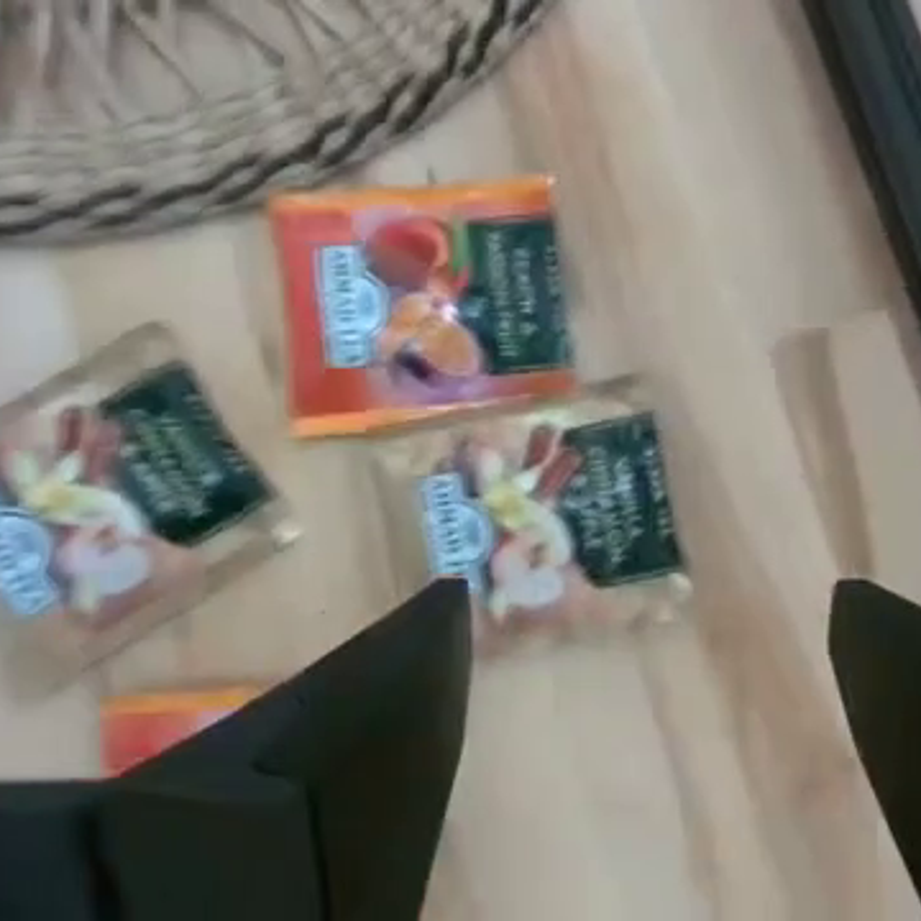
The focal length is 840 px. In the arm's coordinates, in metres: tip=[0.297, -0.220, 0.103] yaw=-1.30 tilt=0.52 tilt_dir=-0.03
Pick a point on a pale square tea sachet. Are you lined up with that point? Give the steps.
Pale square tea sachet: pixel (548, 502)
Spot straight below the gripper: (542, 591)
Gap right in the picture ≈ 0.001 m
Gap up in the picture ≈ 0.023 m
Picture right, in the arm's axes = (cos(yaw), sin(yaw)) = (cos(-1.30), sin(-1.30)) = (0.267, -0.964)
Picture up, in the arm's axes = (-sin(yaw), cos(yaw)) = (0.964, 0.267)
Move = gap right × picture right + gap up × picture up = 0.001 × (0.267, -0.964) + 0.023 × (0.964, 0.267) = (0.022, 0.005) m
Target = tip + move = (0.297, -0.220) + (0.022, 0.005) = (0.319, -0.215) m
Distance to move = √(0.022² + 0.005²) = 0.023 m
Lined up (within 0.02 m)? 0.023 ≥ 0.02, so no
